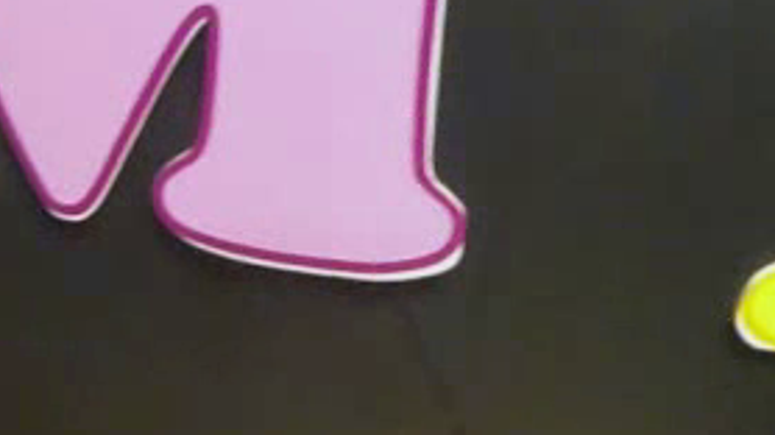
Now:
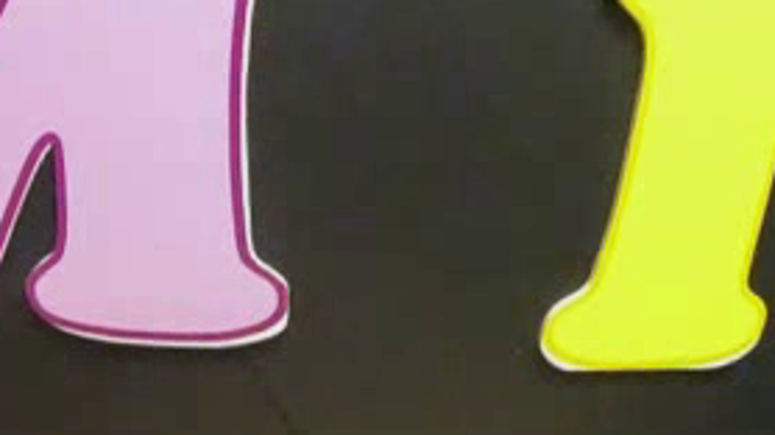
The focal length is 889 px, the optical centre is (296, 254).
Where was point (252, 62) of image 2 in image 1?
out of view
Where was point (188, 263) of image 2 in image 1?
[351, 176]
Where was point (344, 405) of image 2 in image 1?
[501, 365]
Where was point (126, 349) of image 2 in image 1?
[262, 274]
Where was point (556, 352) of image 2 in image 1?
[750, 327]
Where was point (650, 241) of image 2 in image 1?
out of view
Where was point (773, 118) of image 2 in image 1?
out of view
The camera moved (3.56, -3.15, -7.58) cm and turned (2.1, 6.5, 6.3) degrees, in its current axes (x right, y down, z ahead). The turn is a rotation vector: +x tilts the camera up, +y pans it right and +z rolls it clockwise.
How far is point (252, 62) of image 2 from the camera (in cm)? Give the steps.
Match in image 1: out of view, so can't triangulate
Estimated depth ~ 44.9 cm
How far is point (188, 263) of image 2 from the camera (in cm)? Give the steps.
Match in image 1: (351, 176)
Lens distortion: too large to triangulate
Estimated depth ~ 49.5 cm
